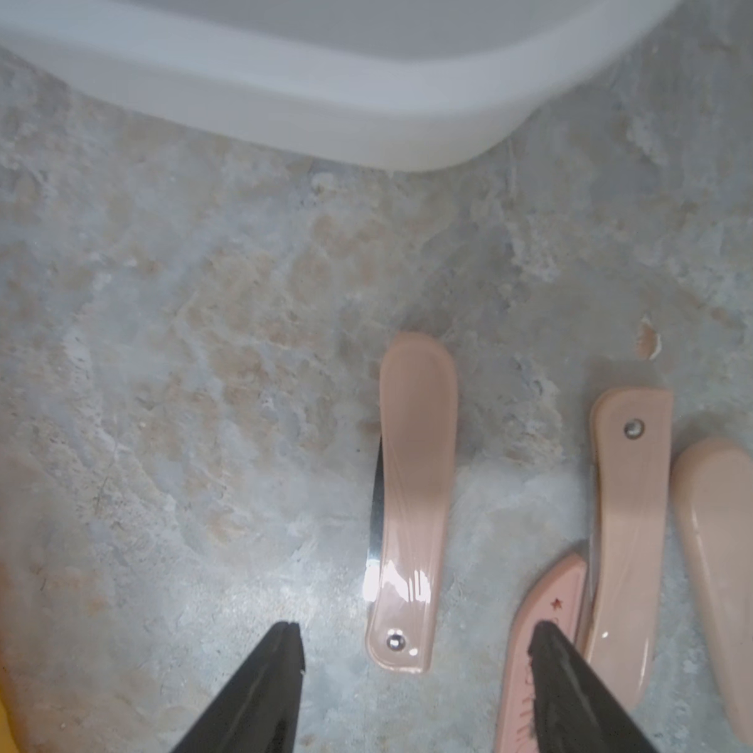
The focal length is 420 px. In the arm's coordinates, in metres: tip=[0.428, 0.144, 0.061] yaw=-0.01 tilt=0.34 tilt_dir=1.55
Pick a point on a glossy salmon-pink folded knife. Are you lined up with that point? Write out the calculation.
Glossy salmon-pink folded knife: pixel (414, 496)
Going straight down, the gripper lands at: (416, 555)
Offset right in the picture ≈ -0.001 m
Offset up in the picture ≈ 0.017 m
Picture right, in the arm's axes = (cos(yaw), sin(yaw)) = (cos(-0.01), sin(-0.01)) = (1.000, -0.010)
Picture up, in the arm's axes = (-sin(yaw), cos(yaw)) = (0.010, 1.000)
Move = offset right · picture right + offset up · picture up = -0.001 · (1.000, -0.010) + 0.017 · (0.010, 1.000) = (-0.001, 0.017) m
Goal = tip + move = (0.428, 0.144) + (-0.001, 0.017) = (0.427, 0.161) m
Distance to move = √((-0.001)² + 0.017²) = 0.017 m
Lined up (within 0.02 m)? 0.017 < 0.02, so yes
